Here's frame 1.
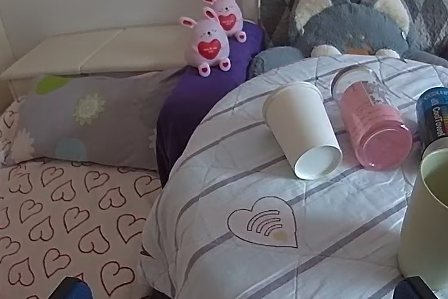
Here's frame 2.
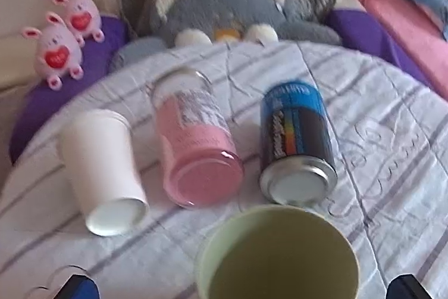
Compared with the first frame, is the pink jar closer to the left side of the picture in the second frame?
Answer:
Yes
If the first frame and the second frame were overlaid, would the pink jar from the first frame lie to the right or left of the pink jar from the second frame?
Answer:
Right
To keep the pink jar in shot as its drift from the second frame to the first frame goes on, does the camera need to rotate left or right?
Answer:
Right
